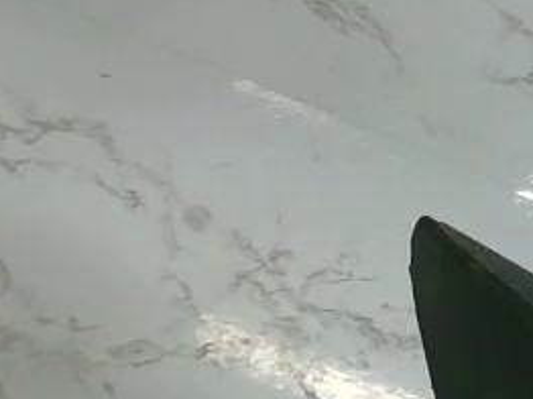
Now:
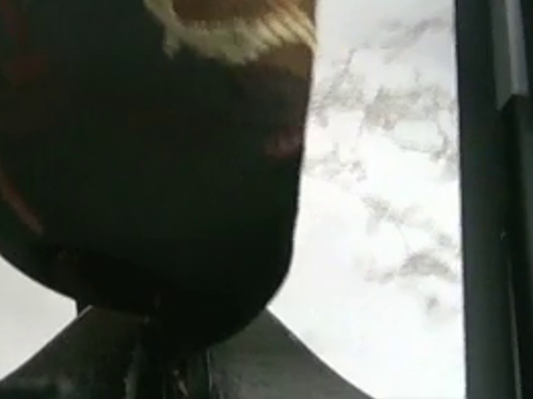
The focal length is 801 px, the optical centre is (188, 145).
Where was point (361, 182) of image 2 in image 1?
out of view
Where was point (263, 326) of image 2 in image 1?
on the gripper
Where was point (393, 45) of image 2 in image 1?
out of view
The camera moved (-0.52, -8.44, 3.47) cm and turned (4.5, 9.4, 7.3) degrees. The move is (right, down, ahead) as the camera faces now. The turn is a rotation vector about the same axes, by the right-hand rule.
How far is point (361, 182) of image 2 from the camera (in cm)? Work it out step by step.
Match in image 1: out of view, so can't triangulate
Depth: about 43.9 cm
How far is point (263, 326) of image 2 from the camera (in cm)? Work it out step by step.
Match in image 1: it moves with the camera, so can't triangulate
Depth: about 9.6 cm
